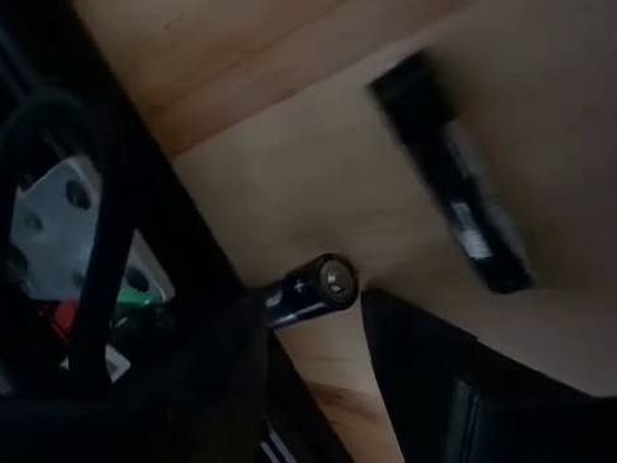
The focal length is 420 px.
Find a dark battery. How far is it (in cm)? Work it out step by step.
Pixel: (305, 288)
Opposite edges: (301, 266), (316, 317)
Apparent size = sqrt((316 - 301)**2 + (317 - 266)**2) = 53 px
Physical size ~ 1.3 cm
Distance from the camera = focal length * physical size / apparent size = 420 * 1.3 / 53 = 10.3 cm
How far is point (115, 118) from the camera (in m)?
0.110
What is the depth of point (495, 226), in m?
0.070
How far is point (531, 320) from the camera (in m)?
0.076
